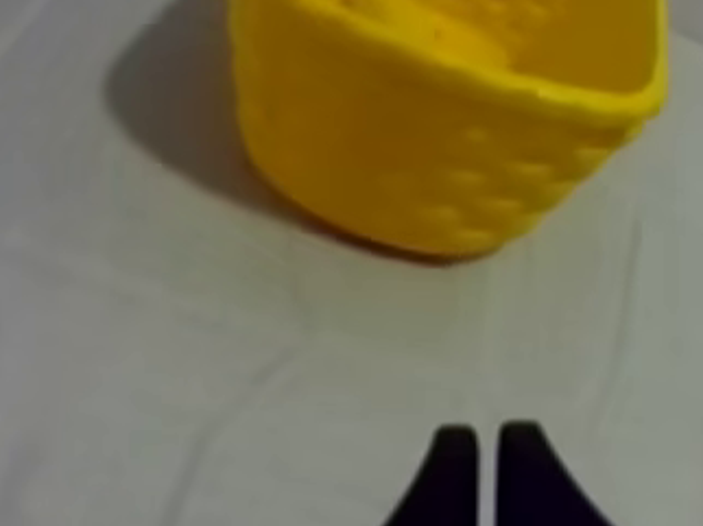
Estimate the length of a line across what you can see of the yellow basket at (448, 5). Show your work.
Physical size ≈ 18.1 cm
Opposite edges: (234, 69), (664, 69)
Apparent size = 664 − 234 = 430 px
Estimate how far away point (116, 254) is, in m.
0.326
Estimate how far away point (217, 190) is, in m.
0.371
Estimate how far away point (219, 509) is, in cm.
27.1
